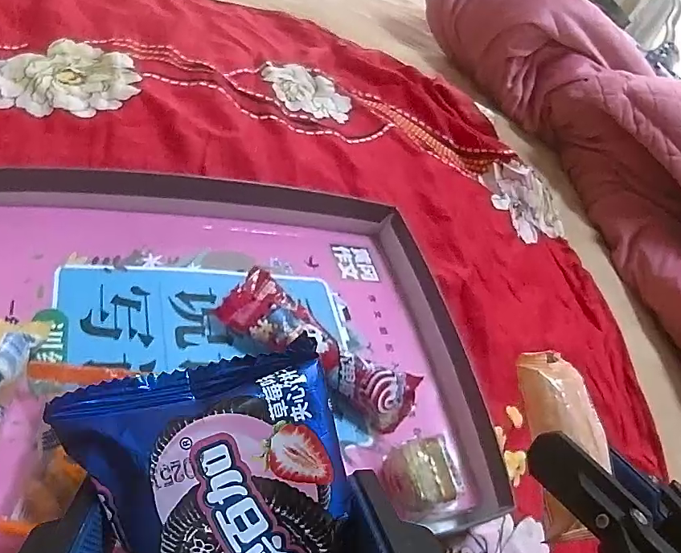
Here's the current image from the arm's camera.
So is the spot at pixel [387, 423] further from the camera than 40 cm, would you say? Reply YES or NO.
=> NO
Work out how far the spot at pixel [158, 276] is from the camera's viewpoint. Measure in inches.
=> Roughly 10.6 in from the viewpoint.
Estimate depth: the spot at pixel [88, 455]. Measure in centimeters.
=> Approximately 8.8 cm.
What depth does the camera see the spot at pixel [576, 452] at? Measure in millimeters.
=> That's 151 mm.
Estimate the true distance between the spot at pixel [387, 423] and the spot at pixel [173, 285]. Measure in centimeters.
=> Approximately 14.1 cm.
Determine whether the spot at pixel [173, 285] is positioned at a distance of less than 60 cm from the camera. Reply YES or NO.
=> YES
